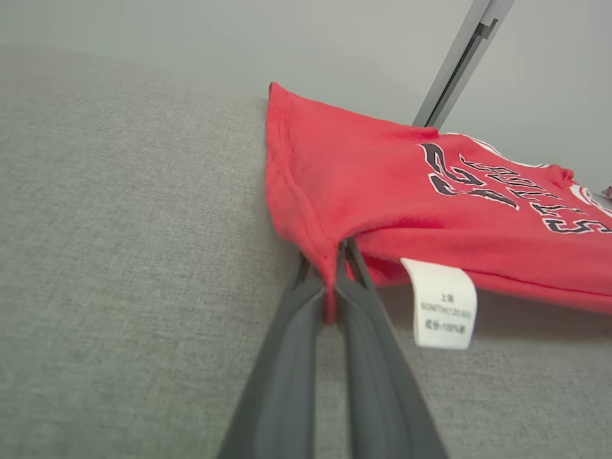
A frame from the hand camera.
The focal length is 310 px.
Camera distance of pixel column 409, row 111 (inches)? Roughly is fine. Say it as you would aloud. twenty-six inches
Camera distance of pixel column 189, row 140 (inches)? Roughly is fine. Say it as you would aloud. nine inches
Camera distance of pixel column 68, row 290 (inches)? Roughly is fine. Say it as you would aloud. six inches
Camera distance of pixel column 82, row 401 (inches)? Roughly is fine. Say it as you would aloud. five inches
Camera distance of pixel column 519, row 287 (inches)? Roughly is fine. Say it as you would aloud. five inches
